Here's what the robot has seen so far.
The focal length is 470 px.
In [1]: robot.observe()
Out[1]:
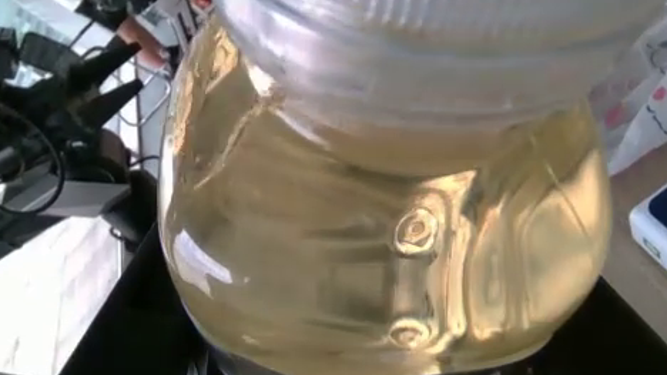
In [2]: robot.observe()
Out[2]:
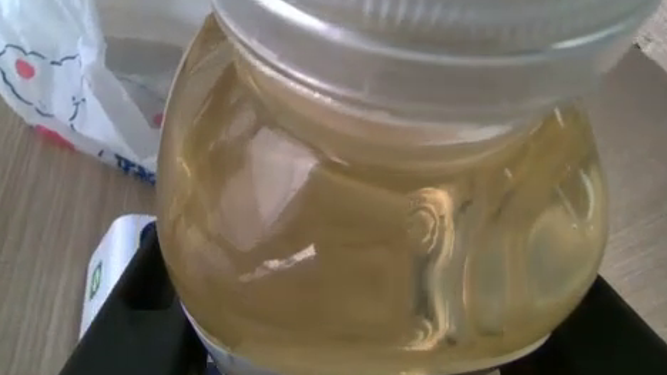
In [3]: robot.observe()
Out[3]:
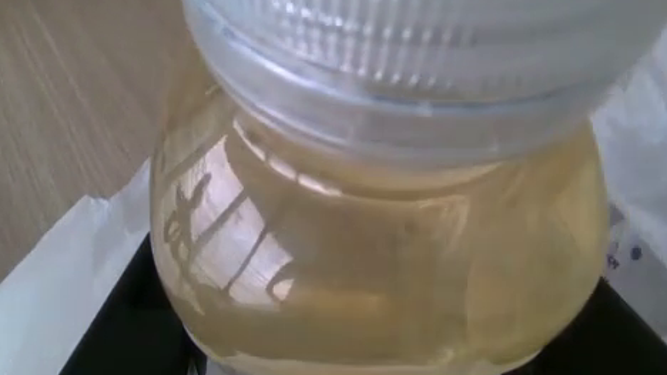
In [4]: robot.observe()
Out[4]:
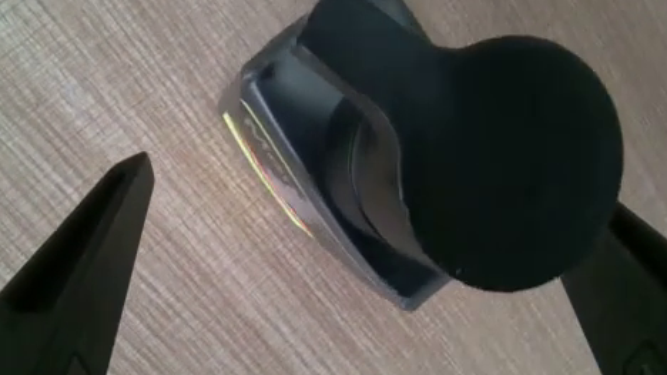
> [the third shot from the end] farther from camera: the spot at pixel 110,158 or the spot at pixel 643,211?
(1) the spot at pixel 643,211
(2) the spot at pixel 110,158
1
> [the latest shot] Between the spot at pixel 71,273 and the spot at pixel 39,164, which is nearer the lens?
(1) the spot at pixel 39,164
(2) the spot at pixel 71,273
2
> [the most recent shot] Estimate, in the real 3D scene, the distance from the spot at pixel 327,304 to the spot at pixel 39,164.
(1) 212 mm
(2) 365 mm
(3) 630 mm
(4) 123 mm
4
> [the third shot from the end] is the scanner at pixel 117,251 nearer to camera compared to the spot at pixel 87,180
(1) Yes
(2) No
1
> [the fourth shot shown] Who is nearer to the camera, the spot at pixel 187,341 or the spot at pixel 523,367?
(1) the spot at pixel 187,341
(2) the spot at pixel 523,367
1
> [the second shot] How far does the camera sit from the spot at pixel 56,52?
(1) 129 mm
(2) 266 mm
2
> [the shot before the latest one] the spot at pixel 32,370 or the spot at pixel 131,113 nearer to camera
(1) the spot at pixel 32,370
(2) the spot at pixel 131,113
1
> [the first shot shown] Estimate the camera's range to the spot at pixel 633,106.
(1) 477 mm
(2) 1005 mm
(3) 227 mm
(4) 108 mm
1
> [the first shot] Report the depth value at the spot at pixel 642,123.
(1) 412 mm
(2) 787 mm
1
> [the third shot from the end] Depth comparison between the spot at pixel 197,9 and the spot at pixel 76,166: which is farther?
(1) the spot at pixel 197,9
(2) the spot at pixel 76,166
1
